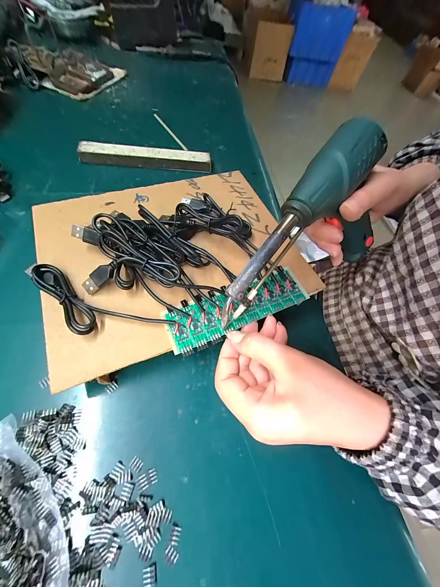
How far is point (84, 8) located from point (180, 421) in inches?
34.74

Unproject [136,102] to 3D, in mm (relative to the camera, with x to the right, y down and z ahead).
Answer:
(-168, -386, 436)

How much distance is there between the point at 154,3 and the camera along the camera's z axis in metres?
0.493

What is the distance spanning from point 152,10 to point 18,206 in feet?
2.002

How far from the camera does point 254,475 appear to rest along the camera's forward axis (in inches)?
6.87

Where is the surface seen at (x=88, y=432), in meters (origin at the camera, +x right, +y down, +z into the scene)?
(-0.108, 0.114, 0.177)

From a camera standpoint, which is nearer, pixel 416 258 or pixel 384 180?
pixel 384 180

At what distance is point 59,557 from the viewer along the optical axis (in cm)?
14.0

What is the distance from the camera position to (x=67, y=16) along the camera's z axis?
1.618 feet

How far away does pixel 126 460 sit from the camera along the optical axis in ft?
0.561

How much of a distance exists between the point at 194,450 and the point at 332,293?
10.73 inches

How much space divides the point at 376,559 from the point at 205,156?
26.72 inches

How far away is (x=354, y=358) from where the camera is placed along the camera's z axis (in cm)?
27.8

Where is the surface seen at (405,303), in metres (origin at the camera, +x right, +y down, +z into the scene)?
(0.192, 0.010, 0.223)

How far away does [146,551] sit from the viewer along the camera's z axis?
0.148 metres

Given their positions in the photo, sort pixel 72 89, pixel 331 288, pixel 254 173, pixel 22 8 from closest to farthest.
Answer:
pixel 331 288 < pixel 254 173 < pixel 72 89 < pixel 22 8

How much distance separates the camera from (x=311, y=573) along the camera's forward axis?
0.310m

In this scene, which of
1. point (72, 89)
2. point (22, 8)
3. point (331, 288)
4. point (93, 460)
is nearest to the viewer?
point (93, 460)

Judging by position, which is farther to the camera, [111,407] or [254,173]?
[254,173]

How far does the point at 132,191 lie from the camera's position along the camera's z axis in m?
0.265

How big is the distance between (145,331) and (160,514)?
13.3 cm

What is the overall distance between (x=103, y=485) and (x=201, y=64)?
2.827 ft

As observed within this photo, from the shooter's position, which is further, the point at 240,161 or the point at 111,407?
the point at 240,161
